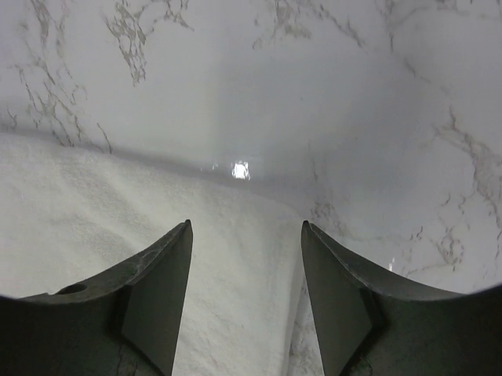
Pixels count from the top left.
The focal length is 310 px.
- the white towel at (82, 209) L-R distance from jaws: 12.3 cm to the left
- fingertip advance needed to reach the white towel: 5.6 cm
